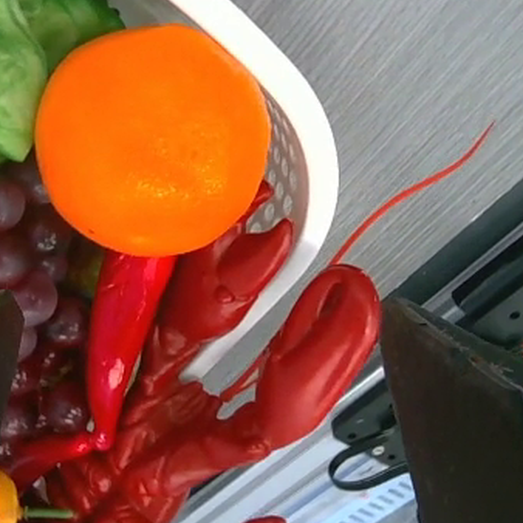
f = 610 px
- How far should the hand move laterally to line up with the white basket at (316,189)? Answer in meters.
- Right: 0.041 m
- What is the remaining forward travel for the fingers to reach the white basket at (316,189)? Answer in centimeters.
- 7.4 cm
